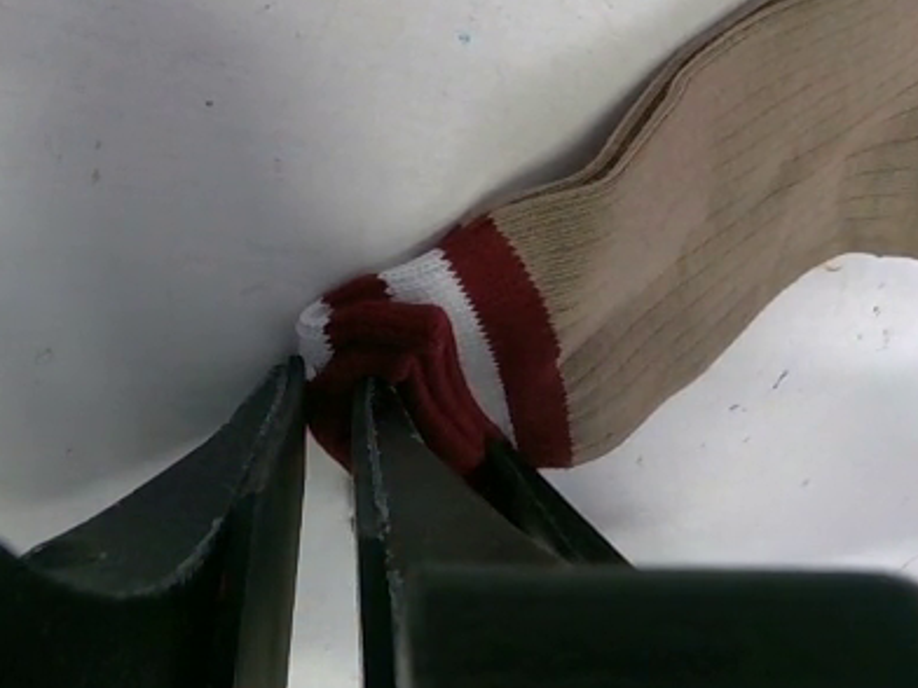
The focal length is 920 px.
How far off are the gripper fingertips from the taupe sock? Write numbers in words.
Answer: Ten centimetres
